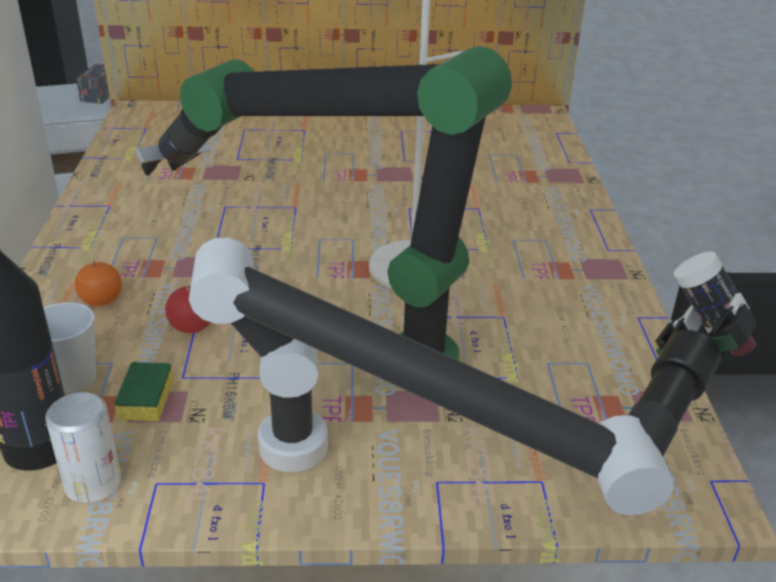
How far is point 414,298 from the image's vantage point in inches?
45.18

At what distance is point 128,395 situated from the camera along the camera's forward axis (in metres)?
1.151

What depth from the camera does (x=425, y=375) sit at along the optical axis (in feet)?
2.925

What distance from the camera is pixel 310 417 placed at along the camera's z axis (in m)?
1.079

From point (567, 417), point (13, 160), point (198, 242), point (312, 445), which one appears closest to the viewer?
point (567, 417)

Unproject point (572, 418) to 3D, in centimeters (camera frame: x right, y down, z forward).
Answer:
(18.3, 12.7, 87.2)

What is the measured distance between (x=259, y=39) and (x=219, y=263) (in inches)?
45.44

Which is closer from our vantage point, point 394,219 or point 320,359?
point 320,359

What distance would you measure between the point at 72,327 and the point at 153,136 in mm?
762

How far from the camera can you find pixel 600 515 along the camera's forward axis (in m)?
1.044

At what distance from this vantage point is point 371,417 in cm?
117.3

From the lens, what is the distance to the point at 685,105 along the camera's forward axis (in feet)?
12.289

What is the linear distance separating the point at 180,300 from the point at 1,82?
0.867 metres

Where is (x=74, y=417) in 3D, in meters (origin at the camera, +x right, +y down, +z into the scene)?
(-0.351, 0.142, 0.983)

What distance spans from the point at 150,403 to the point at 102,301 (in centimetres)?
26.8

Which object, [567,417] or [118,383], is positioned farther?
[118,383]

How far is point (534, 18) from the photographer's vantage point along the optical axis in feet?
6.383
